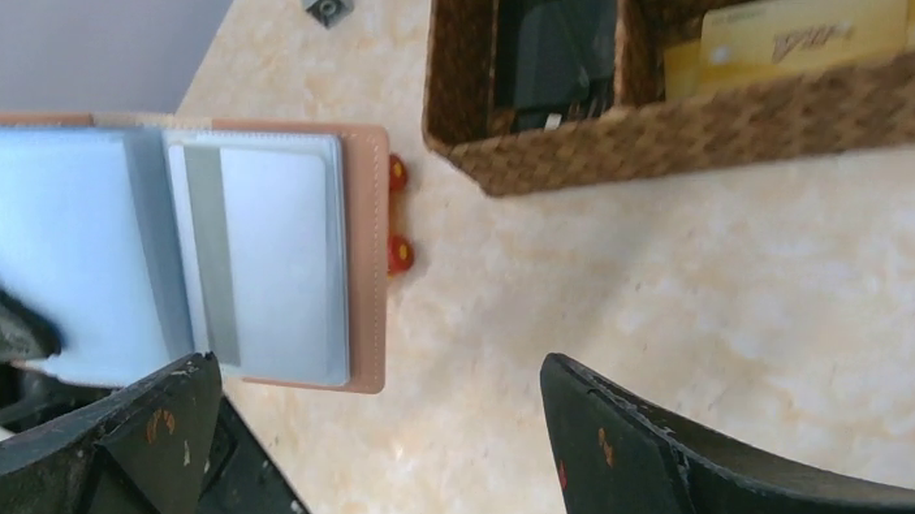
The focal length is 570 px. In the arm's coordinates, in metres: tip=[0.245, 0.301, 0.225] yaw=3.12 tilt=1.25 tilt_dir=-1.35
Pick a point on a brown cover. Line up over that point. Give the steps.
Brown cover: at (365, 143)
Where the gripper would land: (600, 417)
Offset right in the picture ≈ -0.008 m
Offset up in the picture ≈ 0.071 m
Picture right, in the arm's axes = (cos(yaw), sin(yaw)) = (cos(3.12), sin(3.12)) = (-1.000, 0.022)
Picture up, in the arm's axes = (-sin(yaw), cos(yaw)) = (-0.022, -1.000)
Move = offset right × picture right + offset up × picture up = -0.008 × (-1.000, 0.022) + 0.071 × (-0.022, -1.000) = (0.006, -0.071) m
Target = tip + move = (0.245, 0.301) + (0.006, -0.071) = (0.251, 0.230) m
Distance to move = √(0.006² + (-0.071)²) = 0.071 m
Lined up already (within 0.02 m)? 0.071 ≥ 0.02, so no
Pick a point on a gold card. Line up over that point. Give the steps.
Gold card: at (837, 24)
Where the gripper would land: (600, 417)
Offset right in the picture ≈ 0.141 m
Offset up in the picture ≈ 0.183 m
Picture right, in the arm's axes = (cos(yaw), sin(yaw)) = (cos(3.12), sin(3.12)) = (-1.000, 0.022)
Picture up, in the arm's axes = (-sin(yaw), cos(yaw)) = (-0.022, -1.000)
Move = offset right × picture right + offset up × picture up = 0.141 × (-1.000, 0.022) + 0.183 × (-0.022, -1.000) = (-0.145, -0.180) m
Target = tip + move = (0.245, 0.301) + (-0.145, -0.180) = (0.100, 0.121) m
Distance to move = √((-0.145)² + (-0.180)²) = 0.231 m
Lined up already (within 0.02 m)? 0.231 ≥ 0.02, so no
